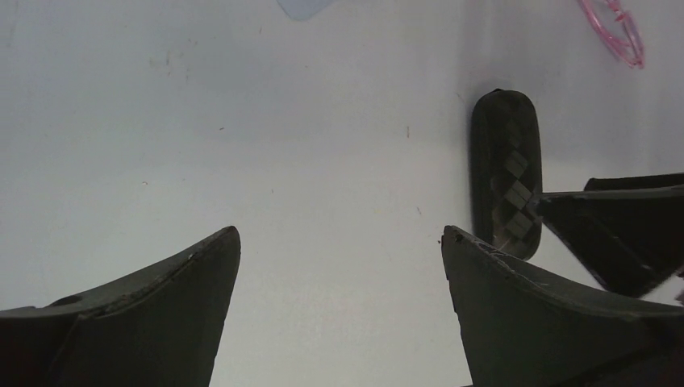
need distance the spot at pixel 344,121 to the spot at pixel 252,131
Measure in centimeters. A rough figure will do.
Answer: 7 centimeters
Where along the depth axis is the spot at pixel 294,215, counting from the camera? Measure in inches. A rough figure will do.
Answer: 10 inches
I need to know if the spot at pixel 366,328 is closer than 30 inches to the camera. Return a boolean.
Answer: true
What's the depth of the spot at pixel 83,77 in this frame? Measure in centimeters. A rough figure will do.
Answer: 21 centimeters
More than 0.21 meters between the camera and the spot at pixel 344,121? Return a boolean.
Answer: true
